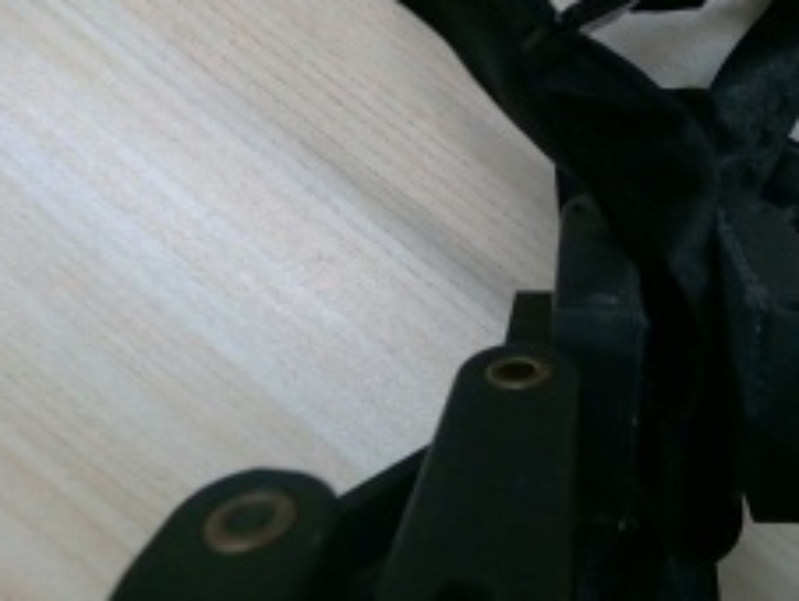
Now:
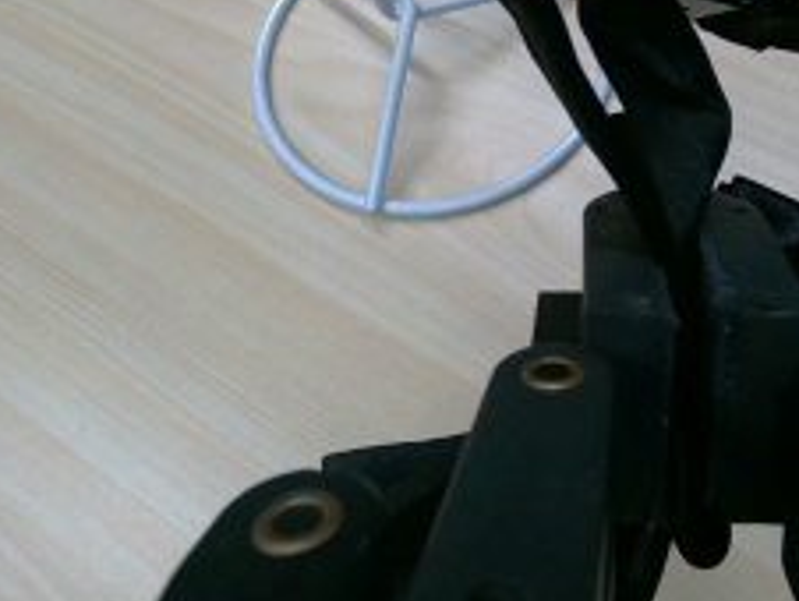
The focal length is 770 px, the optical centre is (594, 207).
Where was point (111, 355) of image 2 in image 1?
out of view
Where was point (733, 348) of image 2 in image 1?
on the gripper
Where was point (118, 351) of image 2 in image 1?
out of view
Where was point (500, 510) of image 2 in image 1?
on the gripper
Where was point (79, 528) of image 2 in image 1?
out of view
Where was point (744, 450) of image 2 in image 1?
on the gripper
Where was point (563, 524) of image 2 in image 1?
on the gripper
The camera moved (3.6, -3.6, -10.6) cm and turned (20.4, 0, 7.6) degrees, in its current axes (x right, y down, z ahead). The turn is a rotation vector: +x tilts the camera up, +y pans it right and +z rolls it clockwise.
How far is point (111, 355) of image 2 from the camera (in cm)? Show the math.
In image 1: out of view, so can't triangulate
Depth ~ 24.9 cm
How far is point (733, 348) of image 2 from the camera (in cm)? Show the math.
In image 1: it moves with the camera, so can't triangulate
Depth ~ 7.7 cm
